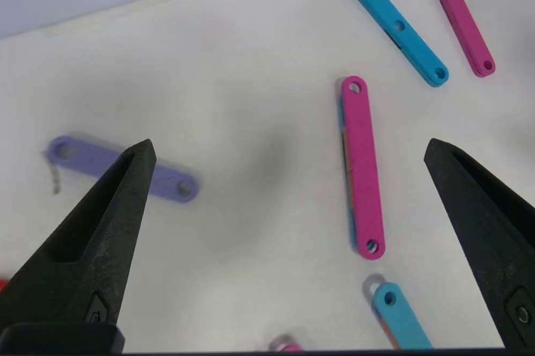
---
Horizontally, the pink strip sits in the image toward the right.
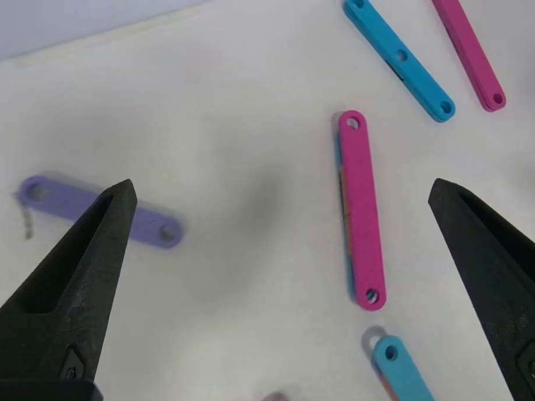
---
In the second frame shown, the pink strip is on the right.
